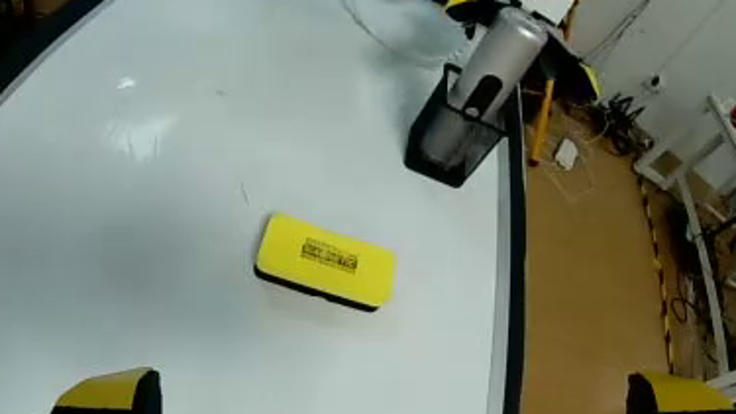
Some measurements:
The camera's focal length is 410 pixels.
How long is the yellow eraser at <313, 259> please (metres)? Number only.
Answer: 0.110
How far away from the viewer does the yellow eraser at <313, 259> sit (metres)? Number only.
Answer: 0.318
